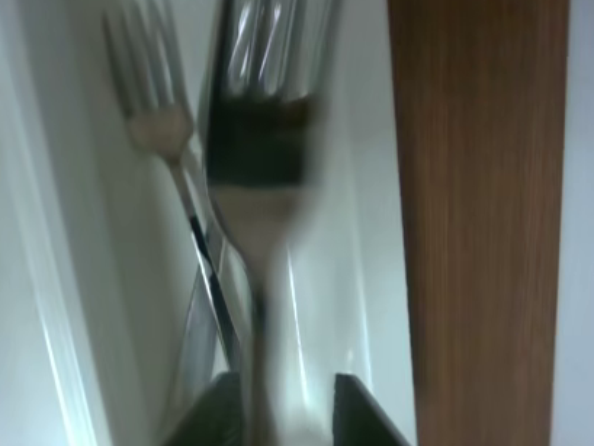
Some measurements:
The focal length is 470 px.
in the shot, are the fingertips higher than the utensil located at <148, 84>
no
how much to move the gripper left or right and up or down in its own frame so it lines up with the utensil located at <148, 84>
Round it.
5 cm to the left, 4 cm up
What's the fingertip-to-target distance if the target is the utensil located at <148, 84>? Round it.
approx. 14 cm
